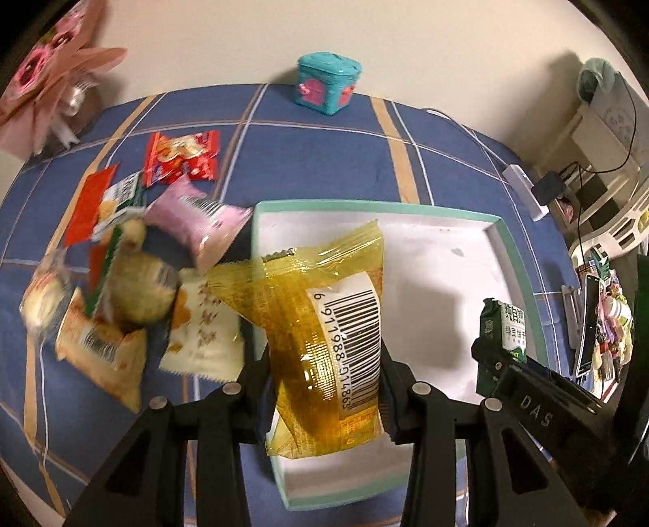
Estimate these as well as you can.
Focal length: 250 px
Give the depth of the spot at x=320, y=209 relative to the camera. 8.2 inches
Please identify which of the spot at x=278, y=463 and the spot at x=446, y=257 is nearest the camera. the spot at x=278, y=463
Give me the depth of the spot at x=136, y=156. 9.0 inches
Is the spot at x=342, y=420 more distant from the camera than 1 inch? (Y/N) Y
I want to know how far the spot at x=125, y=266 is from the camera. 5.2 inches
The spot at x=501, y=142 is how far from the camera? 17.0 inches
